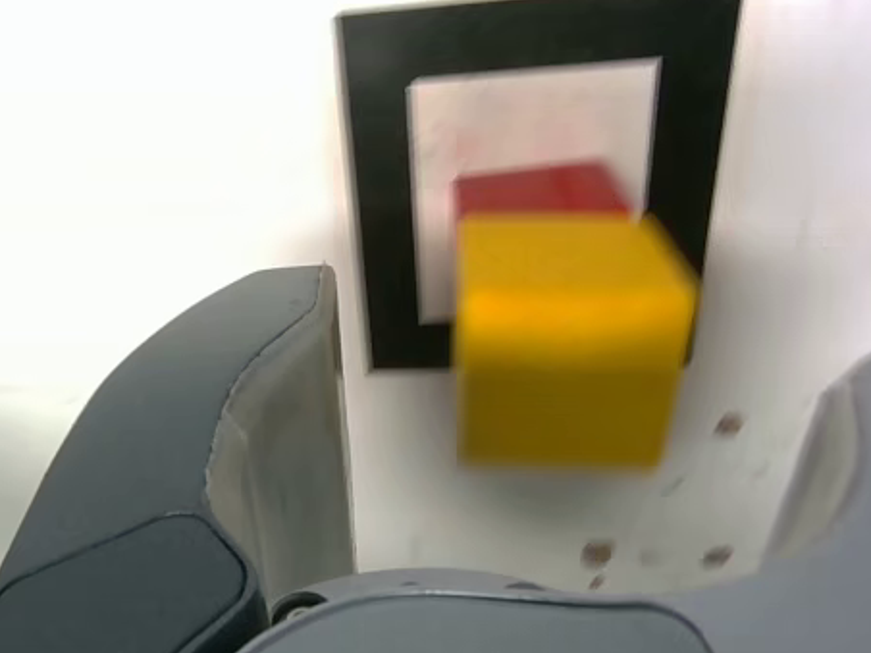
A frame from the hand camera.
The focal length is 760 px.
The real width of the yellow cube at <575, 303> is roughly 4.1 centimetres.
